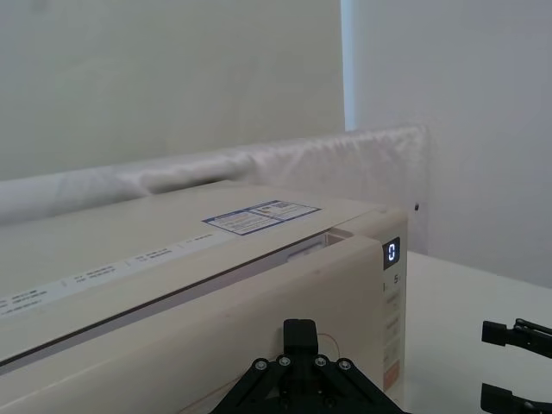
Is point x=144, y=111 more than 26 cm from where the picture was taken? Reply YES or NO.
YES
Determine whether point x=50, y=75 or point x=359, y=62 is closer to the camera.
point x=50, y=75
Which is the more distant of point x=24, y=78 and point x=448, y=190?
point x=448, y=190
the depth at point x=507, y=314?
54.3 cm
